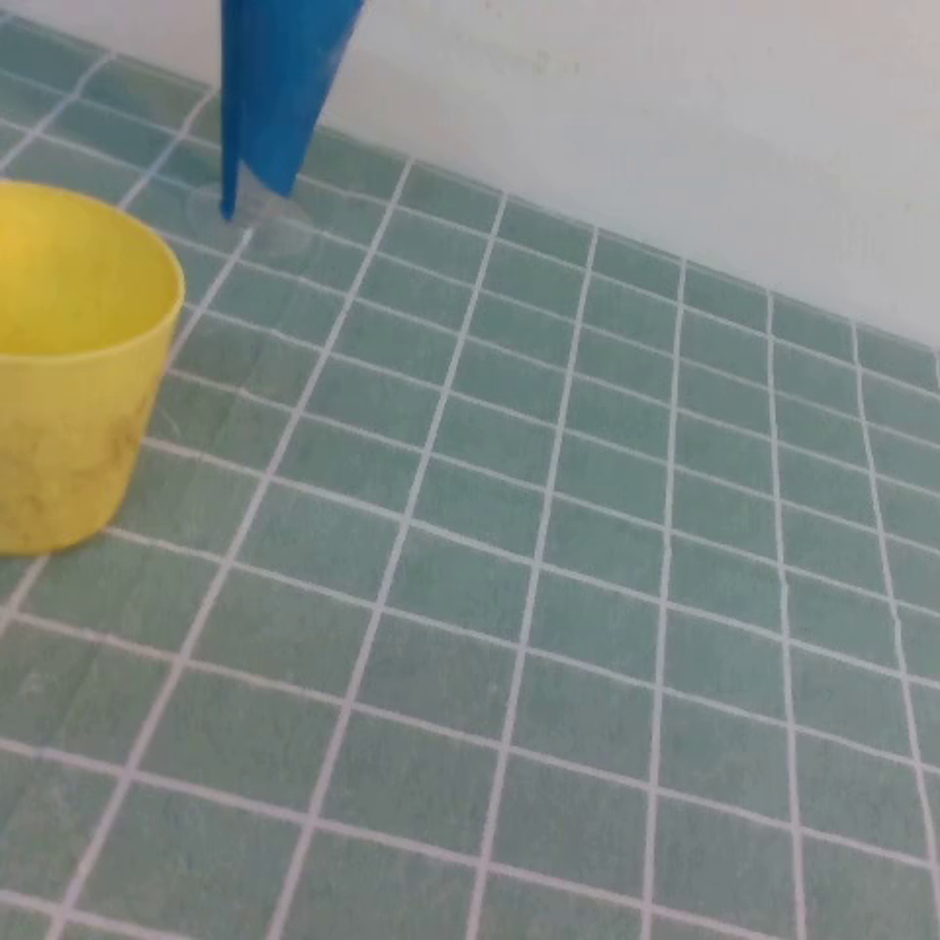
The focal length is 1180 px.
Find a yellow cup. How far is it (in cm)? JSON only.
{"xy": [89, 275], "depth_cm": 34.6}
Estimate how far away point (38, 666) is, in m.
0.317
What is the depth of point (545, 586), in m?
0.404
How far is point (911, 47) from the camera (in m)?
0.532
